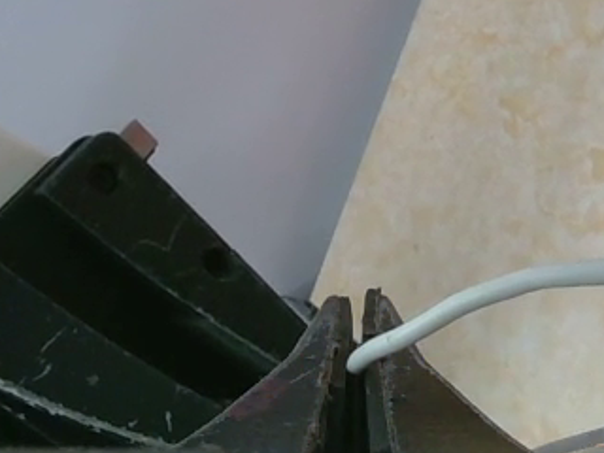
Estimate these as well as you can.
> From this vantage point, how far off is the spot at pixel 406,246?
71.7 centimeters
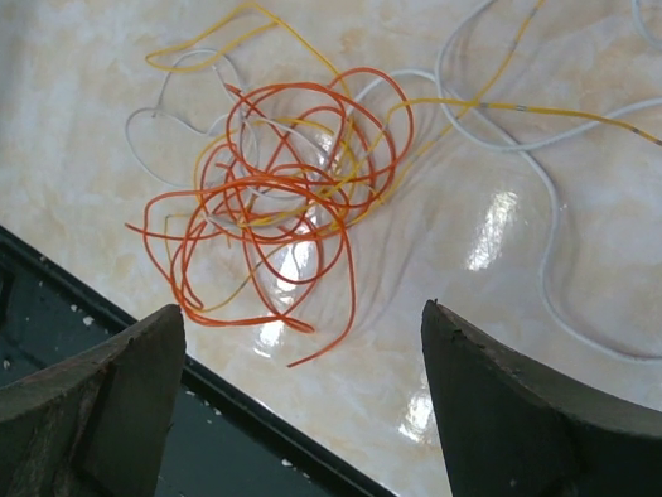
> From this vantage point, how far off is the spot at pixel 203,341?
30.7 centimeters
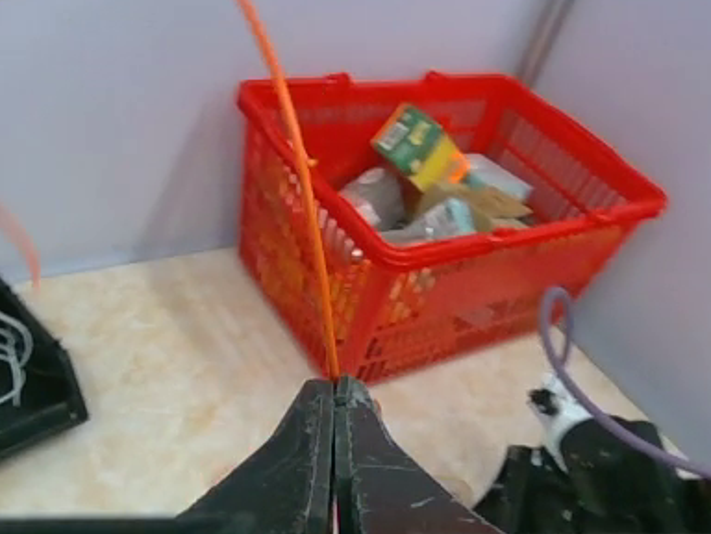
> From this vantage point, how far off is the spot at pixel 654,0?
91.8 centimeters
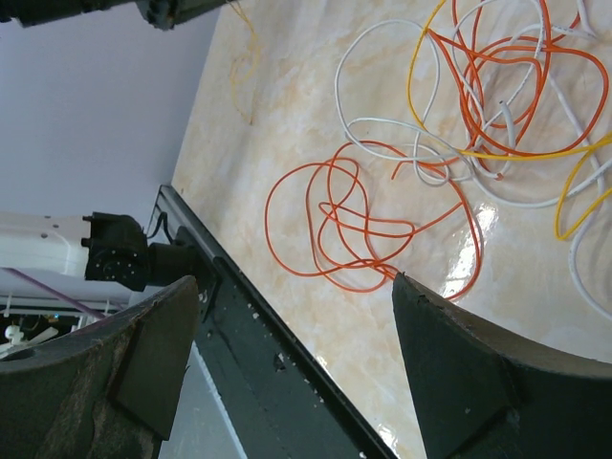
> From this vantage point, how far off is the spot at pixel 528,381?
6.2 centimeters
